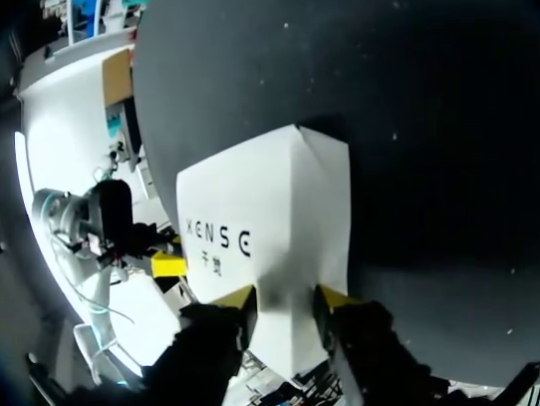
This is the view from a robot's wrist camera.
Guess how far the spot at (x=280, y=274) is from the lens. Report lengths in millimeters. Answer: Relative to the camera, the spot at (x=280, y=274) sits at a depth of 97 mm.
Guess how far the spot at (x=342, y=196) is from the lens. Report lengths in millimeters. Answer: Relative to the camera, the spot at (x=342, y=196) sits at a depth of 107 mm.
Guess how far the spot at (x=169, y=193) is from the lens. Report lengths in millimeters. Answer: Relative to the camera, the spot at (x=169, y=193) sits at a depth of 504 mm.
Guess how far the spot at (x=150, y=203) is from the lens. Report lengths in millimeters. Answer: Relative to the camera, the spot at (x=150, y=203) sits at a depth of 2794 mm.
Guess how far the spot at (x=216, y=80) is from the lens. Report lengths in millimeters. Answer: Relative to the camera, the spot at (x=216, y=80) sits at a depth of 176 mm.
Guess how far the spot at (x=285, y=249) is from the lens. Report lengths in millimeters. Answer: Relative to the camera, the spot at (x=285, y=249) sits at a depth of 93 mm.
